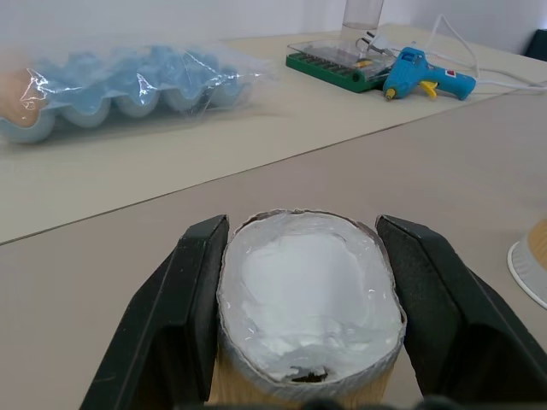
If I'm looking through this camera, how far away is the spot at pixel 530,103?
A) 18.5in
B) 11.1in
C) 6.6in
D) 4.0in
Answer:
A
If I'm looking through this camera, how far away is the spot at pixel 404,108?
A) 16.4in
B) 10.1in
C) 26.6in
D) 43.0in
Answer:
A
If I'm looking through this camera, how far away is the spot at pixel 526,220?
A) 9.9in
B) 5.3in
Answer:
A
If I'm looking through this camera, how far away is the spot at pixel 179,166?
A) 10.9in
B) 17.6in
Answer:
A
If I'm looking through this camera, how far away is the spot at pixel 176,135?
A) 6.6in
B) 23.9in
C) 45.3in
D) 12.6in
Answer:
D
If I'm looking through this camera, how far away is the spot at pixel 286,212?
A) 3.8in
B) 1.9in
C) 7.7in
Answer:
A
